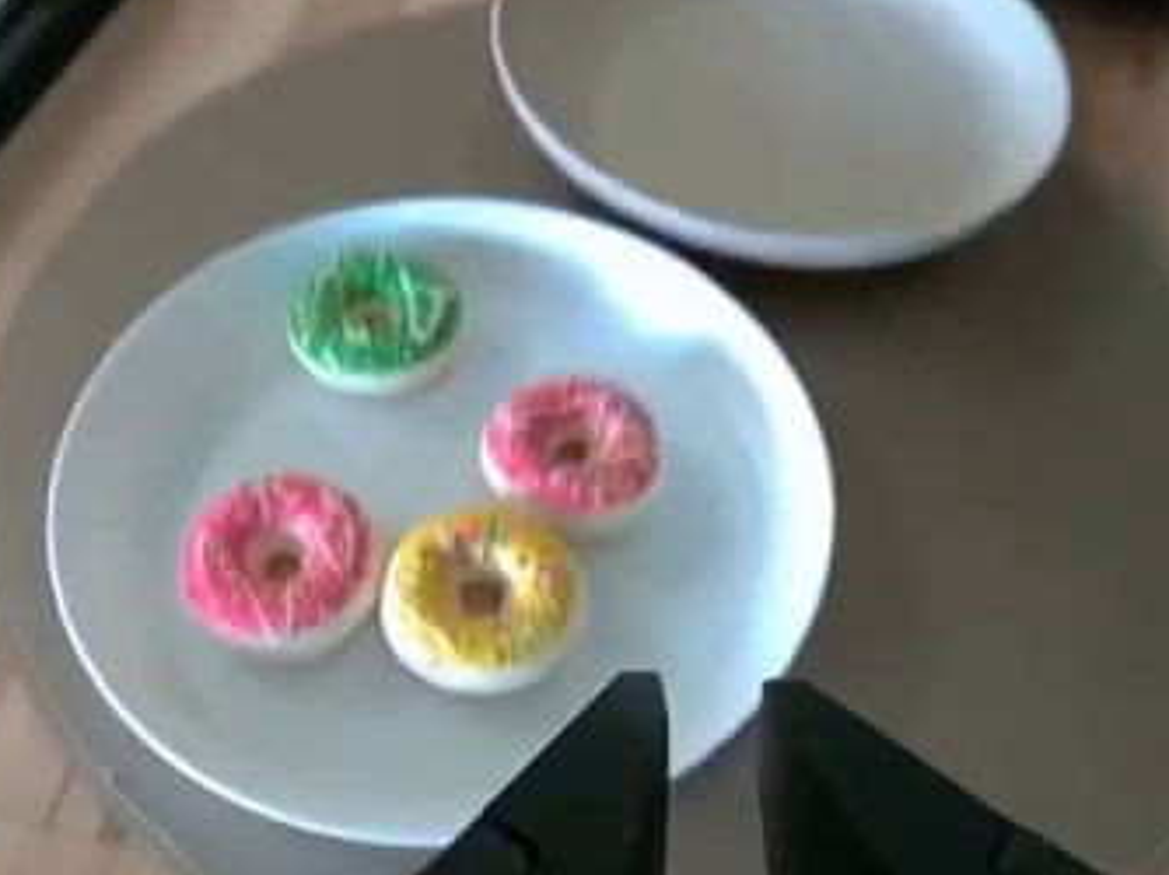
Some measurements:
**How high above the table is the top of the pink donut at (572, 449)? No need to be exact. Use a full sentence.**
Measured up from the table, the highest point of the pink donut at (572, 449) is at 2 cm.

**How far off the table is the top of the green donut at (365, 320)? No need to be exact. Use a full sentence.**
Measured up from the table, the highest point of the green donut at (365, 320) is at 3 cm.

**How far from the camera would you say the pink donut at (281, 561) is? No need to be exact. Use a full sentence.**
Judging by eye, the pink donut at (281, 561) is 29 cm from the camera.

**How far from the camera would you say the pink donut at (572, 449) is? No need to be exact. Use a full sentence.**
The range from the camera to the pink donut at (572, 449) is 31 cm.

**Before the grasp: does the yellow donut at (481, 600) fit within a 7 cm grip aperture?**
yes

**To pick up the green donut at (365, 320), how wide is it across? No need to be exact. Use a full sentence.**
Side to side, the width of the green donut at (365, 320) is about 5 cm.

